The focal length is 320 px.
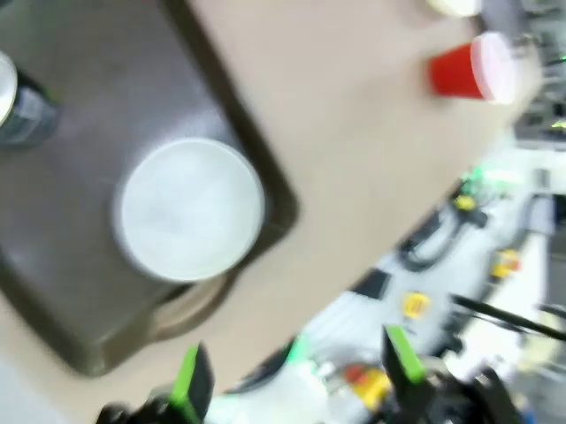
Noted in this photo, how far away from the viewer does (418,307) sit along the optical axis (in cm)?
68.7

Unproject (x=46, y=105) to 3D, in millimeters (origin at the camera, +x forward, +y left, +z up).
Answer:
(185, 179, 84)

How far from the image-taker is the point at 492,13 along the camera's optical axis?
47.3 cm

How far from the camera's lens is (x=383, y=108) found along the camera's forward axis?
1.239 feet

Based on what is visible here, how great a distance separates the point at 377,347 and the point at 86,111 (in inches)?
27.63

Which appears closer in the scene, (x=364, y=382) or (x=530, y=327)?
(x=530, y=327)

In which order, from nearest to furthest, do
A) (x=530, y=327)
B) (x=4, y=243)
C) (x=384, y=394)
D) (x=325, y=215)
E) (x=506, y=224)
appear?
1. (x=4, y=243)
2. (x=325, y=215)
3. (x=530, y=327)
4. (x=384, y=394)
5. (x=506, y=224)

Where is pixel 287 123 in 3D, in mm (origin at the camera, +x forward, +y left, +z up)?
(323, -5, 97)

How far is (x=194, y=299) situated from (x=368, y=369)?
470 millimetres

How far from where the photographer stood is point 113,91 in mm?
241

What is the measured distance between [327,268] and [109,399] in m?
0.301

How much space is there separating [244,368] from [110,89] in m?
0.330

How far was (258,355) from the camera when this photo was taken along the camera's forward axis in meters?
0.357

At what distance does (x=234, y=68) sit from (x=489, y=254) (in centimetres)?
92.0

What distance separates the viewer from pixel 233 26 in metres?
0.277

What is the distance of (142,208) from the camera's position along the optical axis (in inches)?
10.35

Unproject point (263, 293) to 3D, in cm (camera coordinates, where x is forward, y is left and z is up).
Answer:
(34.6, 2.2, -8.5)

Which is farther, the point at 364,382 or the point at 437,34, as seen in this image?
the point at 364,382

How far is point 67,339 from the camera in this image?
24.8 cm

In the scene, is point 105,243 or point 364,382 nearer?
point 105,243

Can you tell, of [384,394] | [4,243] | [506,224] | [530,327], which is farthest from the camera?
[506,224]

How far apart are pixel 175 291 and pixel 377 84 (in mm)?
334

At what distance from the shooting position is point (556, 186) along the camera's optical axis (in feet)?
1.909
